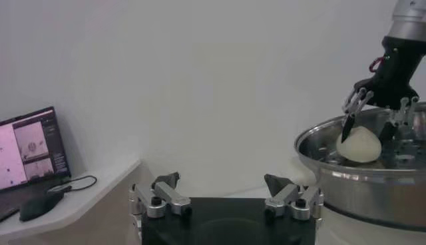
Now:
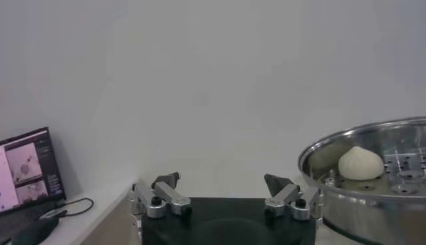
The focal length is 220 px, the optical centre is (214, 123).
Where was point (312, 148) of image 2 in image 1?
[310, 131]
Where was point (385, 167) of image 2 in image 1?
[381, 151]
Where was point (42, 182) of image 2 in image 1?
[48, 159]
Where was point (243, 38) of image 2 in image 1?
[248, 23]
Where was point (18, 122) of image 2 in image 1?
[25, 101]
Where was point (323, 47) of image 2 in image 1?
[328, 33]
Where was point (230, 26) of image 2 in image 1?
[235, 9]
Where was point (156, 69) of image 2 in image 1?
[160, 52]
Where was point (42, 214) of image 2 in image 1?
[48, 188]
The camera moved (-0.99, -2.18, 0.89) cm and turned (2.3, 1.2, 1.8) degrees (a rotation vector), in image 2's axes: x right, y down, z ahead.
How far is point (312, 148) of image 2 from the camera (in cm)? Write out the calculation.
Match in image 1: (310, 131)
Lens distortion: small
Corrected for the turn = (310, 131) rotated by (-2.3, -1.2, -1.8) degrees = (305, 137)
Disparity in y = 137 - 148 = -11 px
Pixels from centre = 137 - 123 = 14 px
Depth = (focal length * move down - pixels from centre * move ahead) / disparity = (220 * (-2.18) - 14 * 0.89) / (-11) = (-479.6 - 12.46) / (-11) = -492.06 / (-11) = 44.7 cm
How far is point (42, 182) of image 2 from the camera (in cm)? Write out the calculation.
Match in image 1: (48, 159)
Lens distortion: small
Corrected for the turn = (48, 159) rotated by (-2.3, -1.2, -1.8) degrees = (41, 174)
Disparity in y = 174 - 182 = -8 px, too small to triangulate
Depth ≈ 73.5 cm
